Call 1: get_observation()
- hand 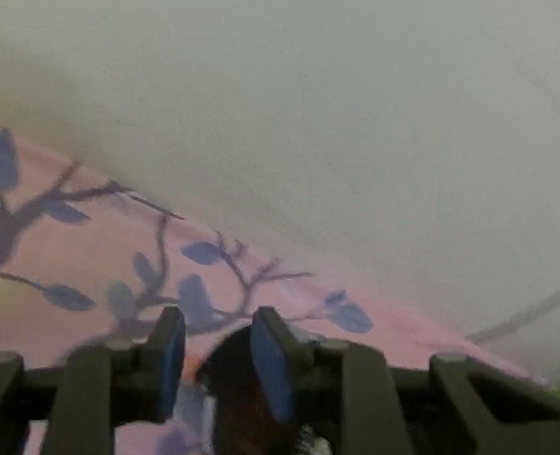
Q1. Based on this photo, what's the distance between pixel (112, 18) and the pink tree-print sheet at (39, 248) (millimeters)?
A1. 137 millimeters

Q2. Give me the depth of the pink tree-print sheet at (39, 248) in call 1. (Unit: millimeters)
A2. 261 millimeters

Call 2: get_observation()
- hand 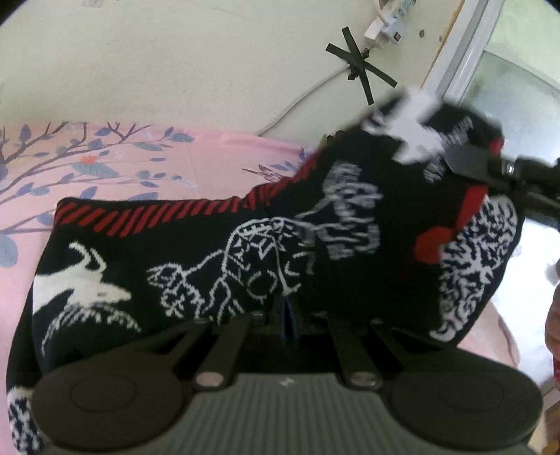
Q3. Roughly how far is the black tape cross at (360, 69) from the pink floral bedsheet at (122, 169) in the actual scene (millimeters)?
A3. 486 millimeters

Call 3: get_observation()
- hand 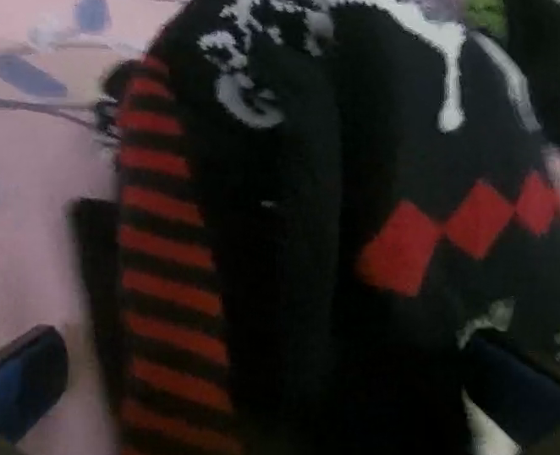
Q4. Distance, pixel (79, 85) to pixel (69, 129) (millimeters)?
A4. 22 millimeters

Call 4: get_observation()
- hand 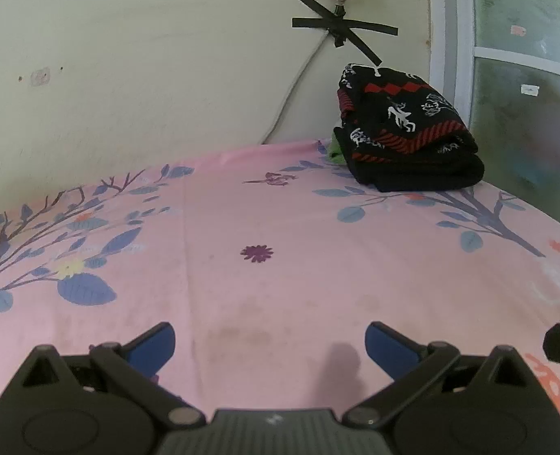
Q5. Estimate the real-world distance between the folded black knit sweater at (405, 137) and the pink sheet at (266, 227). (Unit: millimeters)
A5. 211 millimeters

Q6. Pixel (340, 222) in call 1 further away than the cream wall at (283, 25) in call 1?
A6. yes

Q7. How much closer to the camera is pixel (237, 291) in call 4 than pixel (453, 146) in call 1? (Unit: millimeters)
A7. 159 millimeters

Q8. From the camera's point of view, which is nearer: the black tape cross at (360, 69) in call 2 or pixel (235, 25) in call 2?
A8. pixel (235, 25) in call 2

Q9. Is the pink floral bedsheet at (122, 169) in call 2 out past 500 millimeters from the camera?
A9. no

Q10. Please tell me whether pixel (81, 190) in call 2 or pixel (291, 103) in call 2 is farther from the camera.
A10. pixel (291, 103) in call 2

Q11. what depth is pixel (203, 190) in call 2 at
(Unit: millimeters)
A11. 280 millimeters

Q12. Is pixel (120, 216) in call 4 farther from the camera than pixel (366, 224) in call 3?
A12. yes

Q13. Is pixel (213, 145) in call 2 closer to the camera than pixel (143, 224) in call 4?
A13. no

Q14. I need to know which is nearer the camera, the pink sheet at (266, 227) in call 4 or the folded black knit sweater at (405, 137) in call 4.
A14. the pink sheet

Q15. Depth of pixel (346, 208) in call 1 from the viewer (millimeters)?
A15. 379 millimeters

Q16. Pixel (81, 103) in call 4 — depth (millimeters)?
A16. 368 millimeters

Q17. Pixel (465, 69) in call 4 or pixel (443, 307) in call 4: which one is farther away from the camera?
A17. pixel (465, 69) in call 4

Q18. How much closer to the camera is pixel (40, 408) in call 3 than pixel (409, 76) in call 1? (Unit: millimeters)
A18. 205 millimeters

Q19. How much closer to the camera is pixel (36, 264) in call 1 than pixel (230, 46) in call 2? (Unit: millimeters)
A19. 82 millimeters

